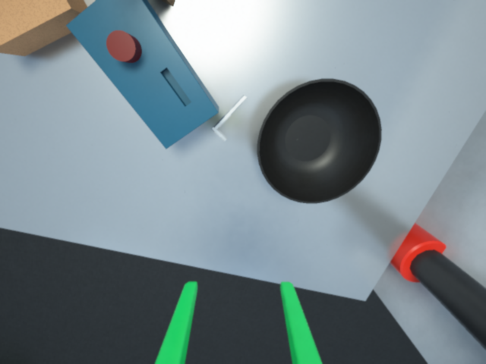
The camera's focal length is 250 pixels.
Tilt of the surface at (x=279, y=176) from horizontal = 55 degrees
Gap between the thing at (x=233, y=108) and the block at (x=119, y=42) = 0.5 in
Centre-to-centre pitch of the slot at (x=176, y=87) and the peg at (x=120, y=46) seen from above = 2.2 in
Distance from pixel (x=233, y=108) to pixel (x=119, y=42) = 5.8 in
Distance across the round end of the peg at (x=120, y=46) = 1.0 in
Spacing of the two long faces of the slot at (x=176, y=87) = 0.3 in
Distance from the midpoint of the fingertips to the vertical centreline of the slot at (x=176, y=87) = 3.7 in
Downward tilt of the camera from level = 68 degrees
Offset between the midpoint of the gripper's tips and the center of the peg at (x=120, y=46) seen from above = 5.8 in
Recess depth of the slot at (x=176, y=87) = 0.4 in
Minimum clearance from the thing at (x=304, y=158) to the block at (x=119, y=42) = 2.1 in
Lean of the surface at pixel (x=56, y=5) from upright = 90 degrees
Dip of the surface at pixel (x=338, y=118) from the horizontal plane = 38 degrees
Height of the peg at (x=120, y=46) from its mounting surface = 0.8 in
